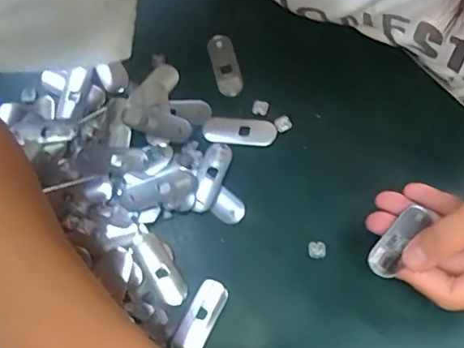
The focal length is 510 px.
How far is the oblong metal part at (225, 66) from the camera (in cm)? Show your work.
Opposite edges: (216, 34), (234, 97)
Real span: about 4.7 cm
Span in the image = sqrt((234 - 216)^2 + (97 - 34)^2) = 66 px
Distance = focal length * real span / span in the image = 510 * 4.7 / 66 = 36.3 cm
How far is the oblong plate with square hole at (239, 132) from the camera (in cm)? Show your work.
Opposite edges: (202, 129), (277, 134)
Real span: about 5.2 cm
Span in the image = sqrt((277 - 202)^2 + (134 - 129)^2) = 75 px
Distance = focal length * real span / span in the image = 510 * 5.2 / 75 = 35.4 cm
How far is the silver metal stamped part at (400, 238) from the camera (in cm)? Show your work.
Opposite edges: (423, 207), (374, 274)
Real span: about 4.5 cm
Span in the image = sqrt((423 - 374)^2 + (274 - 207)^2) = 83 px
Distance = focal length * real span / span in the image = 510 * 4.5 / 83 = 27.7 cm
